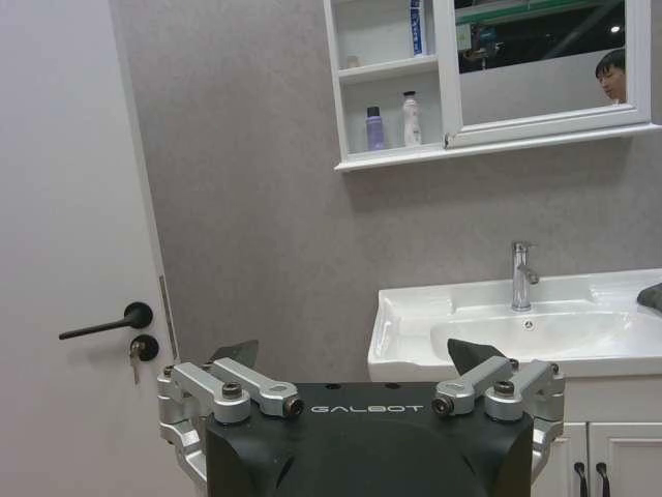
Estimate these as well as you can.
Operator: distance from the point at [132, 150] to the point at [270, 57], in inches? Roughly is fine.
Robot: 18
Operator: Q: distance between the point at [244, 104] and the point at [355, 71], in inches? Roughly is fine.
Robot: 10
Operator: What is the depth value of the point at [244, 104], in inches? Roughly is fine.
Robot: 35
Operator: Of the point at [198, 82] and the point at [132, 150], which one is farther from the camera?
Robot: point at [198, 82]
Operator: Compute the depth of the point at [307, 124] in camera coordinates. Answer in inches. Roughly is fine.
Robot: 34
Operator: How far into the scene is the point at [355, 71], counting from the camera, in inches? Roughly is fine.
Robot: 31
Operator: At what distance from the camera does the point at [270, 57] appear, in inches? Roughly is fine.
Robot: 34
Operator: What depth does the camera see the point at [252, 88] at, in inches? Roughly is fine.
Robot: 34
